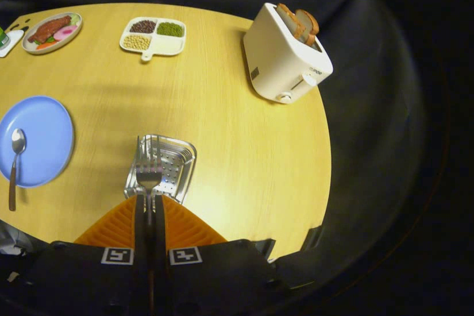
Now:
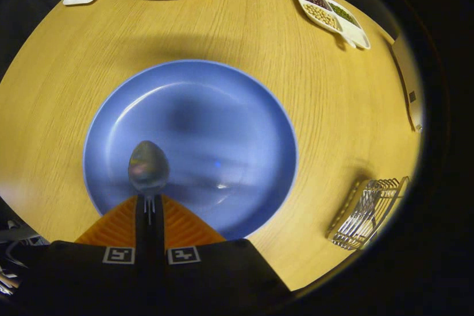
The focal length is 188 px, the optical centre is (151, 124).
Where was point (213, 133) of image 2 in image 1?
[43, 129]
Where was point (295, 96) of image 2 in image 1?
[88, 105]
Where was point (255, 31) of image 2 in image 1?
[79, 71]
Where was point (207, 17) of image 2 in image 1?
[57, 66]
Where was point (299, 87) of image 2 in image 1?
[92, 99]
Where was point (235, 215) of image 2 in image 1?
[53, 167]
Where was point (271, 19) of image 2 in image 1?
[94, 59]
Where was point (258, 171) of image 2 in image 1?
[61, 144]
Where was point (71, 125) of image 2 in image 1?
out of view
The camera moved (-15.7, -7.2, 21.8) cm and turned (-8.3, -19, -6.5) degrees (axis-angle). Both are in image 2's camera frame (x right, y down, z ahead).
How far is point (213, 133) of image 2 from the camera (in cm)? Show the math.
In image 1: (43, 129)
Lens distortion: too large to triangulate
Depth by eye ≈ 17.8 cm
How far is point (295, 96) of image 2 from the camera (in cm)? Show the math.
In image 1: (88, 105)
Lens distortion: too large to triangulate
Depth by eye ≈ 16.4 cm
